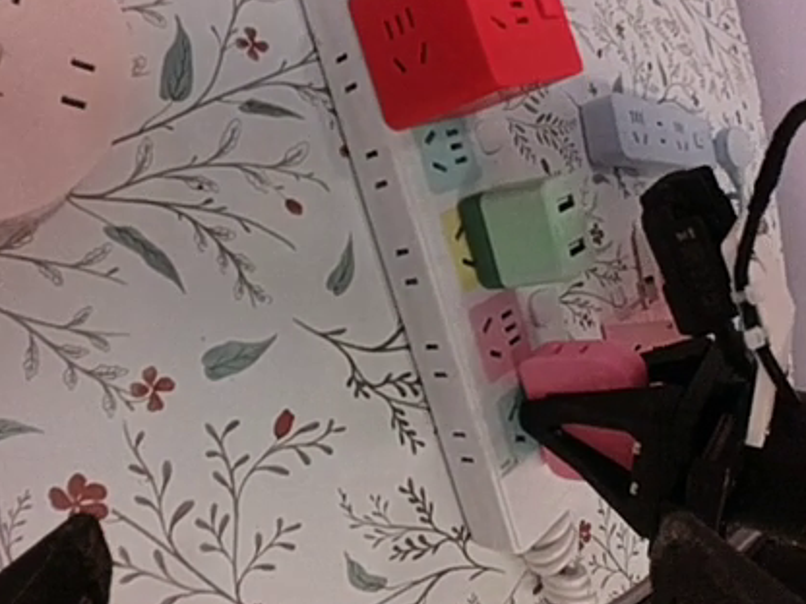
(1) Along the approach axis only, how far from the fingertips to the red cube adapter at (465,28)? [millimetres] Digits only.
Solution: 173
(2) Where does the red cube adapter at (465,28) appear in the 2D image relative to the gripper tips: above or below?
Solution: above
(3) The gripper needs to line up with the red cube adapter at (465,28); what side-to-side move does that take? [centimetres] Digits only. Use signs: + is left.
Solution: -3.0
